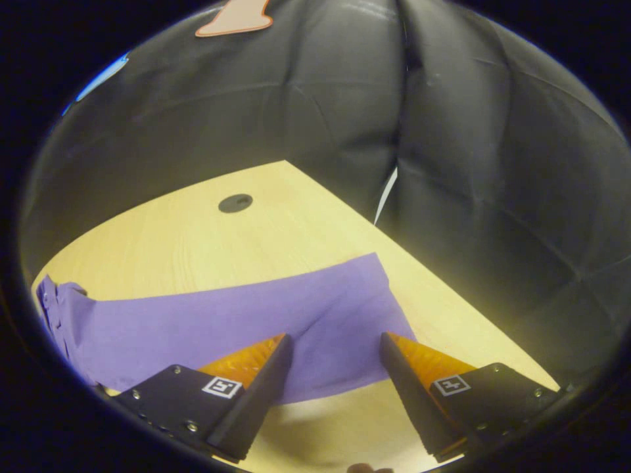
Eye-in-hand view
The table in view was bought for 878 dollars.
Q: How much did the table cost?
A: 878 dollars
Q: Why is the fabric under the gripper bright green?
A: The fabric is purple, not bright green.
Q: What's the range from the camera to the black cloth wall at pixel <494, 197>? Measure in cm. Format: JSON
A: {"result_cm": 31}
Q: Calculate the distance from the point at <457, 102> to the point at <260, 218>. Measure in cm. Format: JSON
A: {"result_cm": 46}
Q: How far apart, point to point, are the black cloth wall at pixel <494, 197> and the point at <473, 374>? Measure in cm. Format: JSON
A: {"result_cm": 42}
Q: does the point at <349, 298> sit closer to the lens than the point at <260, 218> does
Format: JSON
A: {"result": true}
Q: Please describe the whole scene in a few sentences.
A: A wide, round view shows a light wooden table with a strip of purple fabric lying across it, bunched up at the left end. Two gripper fingers with orange parts and black-and-white markers reach in from the bottom. Dark hanging sheets surround the table, and there is a round dark spot on the tabletop near its far corner.
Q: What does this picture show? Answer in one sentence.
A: A gripper with two fingers is held over a long piece of purple fabric on a pale wooden table.
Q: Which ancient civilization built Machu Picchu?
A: The Inca
